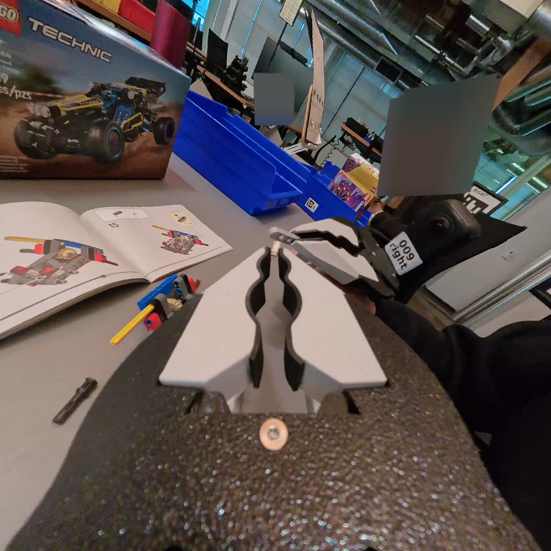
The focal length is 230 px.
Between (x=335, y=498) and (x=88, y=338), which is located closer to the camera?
(x=335, y=498)

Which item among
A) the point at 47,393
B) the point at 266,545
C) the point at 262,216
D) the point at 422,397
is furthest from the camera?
the point at 262,216

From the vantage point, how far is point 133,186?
31.5 cm

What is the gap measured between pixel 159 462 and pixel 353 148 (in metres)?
3.401

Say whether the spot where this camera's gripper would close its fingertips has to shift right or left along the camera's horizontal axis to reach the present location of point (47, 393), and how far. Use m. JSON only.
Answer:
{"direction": "left", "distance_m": 0.130}

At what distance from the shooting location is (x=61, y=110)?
213mm

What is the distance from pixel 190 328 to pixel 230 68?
369.1 cm

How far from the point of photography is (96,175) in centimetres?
27.8

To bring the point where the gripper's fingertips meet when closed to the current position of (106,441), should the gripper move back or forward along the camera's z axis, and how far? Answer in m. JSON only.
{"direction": "back", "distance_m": 0.101}

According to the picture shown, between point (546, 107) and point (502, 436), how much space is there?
5105mm

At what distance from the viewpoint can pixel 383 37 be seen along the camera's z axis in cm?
421.6

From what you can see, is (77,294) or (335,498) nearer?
(335,498)

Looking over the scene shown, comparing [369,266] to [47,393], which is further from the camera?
[369,266]

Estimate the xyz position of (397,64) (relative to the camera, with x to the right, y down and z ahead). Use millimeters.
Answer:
(2578, -4483, 4903)

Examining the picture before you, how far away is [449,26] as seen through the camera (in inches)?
137.23

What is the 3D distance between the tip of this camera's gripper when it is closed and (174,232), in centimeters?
19.0

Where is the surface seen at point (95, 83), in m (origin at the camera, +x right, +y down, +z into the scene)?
(-0.172, -0.182, 0.220)

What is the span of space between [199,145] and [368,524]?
51.3 centimetres

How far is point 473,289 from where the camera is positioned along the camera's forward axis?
3357mm

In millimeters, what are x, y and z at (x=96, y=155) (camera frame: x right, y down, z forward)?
(-204, -137, 264)

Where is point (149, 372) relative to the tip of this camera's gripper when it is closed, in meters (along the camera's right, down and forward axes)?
(-0.036, 0.042, -0.087)

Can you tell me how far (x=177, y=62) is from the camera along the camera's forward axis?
0.476 metres

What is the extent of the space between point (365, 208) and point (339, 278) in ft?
2.041

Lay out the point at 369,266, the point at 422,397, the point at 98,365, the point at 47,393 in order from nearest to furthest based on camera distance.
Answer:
the point at 422,397
the point at 47,393
the point at 98,365
the point at 369,266

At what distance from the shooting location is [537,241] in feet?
9.444

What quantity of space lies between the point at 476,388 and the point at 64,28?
1.800 ft

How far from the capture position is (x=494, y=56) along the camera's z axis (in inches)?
114.06
